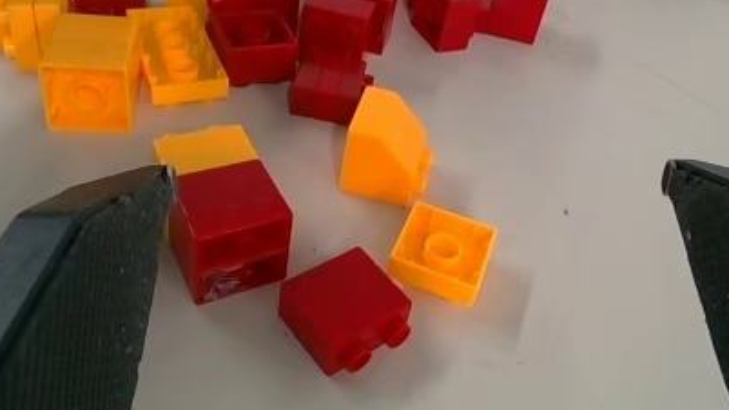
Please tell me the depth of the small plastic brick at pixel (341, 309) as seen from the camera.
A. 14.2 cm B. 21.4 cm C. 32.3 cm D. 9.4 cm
B
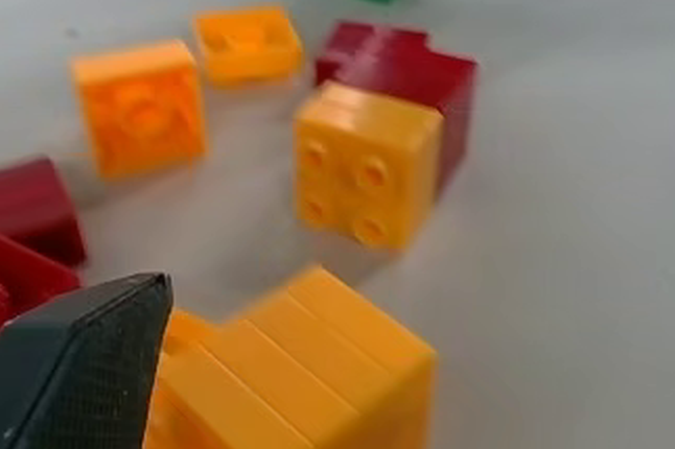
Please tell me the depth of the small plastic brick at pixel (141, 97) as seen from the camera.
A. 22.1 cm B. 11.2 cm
A
